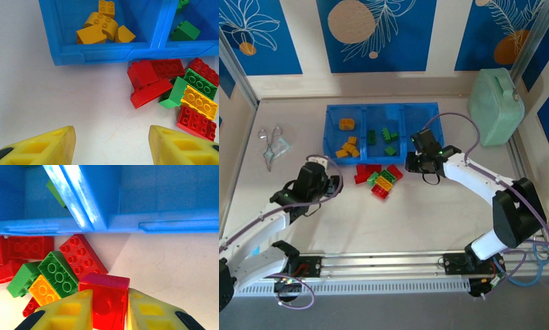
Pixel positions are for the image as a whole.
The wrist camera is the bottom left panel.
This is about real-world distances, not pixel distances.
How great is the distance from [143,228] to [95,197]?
47 millimetres

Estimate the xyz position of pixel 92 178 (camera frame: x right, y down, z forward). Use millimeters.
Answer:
(-11, -45, 89)

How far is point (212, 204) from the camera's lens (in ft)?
0.469

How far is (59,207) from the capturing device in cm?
19.4

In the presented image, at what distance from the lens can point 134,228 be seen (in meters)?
0.115

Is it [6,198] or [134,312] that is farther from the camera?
[6,198]

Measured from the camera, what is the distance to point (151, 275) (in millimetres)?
164

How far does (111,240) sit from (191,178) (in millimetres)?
113

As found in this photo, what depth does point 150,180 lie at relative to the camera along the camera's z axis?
159 millimetres

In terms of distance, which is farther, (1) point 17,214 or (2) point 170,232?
(1) point 17,214

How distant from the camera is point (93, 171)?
9.2 cm

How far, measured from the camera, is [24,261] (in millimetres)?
204

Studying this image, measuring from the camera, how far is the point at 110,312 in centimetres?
8.6

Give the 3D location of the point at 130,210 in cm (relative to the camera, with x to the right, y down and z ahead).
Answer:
(2.6, -4.5, 16.6)

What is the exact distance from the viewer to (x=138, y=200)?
0.164 m

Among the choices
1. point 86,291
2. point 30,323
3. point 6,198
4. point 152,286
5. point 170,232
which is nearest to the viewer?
point 30,323

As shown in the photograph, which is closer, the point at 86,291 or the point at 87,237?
the point at 86,291

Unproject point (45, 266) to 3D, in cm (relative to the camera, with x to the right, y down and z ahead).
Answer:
(-8.6, 2.5, 18.3)

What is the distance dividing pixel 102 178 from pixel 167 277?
12.6cm

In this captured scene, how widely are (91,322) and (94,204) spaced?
0.078 metres

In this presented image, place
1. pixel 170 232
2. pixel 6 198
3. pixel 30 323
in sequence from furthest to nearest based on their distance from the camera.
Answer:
pixel 6 198 → pixel 170 232 → pixel 30 323

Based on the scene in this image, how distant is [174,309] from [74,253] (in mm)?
131

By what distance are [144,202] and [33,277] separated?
17.1 centimetres
